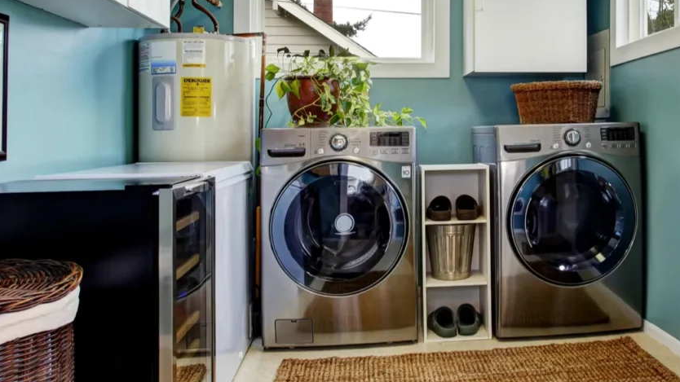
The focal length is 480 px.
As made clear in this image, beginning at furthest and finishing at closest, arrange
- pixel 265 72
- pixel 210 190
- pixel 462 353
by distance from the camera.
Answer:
1. pixel 265 72
2. pixel 462 353
3. pixel 210 190

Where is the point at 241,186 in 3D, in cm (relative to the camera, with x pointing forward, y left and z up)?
(209, 40, 2)

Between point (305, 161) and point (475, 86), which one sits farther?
point (475, 86)

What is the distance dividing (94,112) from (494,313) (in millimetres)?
1945

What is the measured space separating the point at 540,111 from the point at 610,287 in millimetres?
886

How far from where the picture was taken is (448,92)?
8.91 feet

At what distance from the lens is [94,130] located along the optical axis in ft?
6.86

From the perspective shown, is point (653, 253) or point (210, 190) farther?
point (653, 253)

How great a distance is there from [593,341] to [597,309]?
148 millimetres

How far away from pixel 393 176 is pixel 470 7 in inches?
43.4

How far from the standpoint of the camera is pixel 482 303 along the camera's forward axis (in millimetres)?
2400

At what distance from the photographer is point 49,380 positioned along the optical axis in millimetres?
943

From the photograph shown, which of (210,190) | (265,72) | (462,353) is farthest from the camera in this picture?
(265,72)

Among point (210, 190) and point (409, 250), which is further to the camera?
point (409, 250)

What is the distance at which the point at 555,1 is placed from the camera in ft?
7.87

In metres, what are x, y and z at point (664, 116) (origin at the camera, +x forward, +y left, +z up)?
(1.99, -1.43, 0.33)

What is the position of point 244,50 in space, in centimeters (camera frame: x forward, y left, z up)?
(237, 46, 68)

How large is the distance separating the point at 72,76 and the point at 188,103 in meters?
0.50

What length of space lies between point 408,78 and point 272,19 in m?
0.87

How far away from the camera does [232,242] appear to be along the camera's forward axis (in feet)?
6.35

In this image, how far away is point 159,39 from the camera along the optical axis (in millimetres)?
2287

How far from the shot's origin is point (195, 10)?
2727 mm

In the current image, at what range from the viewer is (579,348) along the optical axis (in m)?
2.05
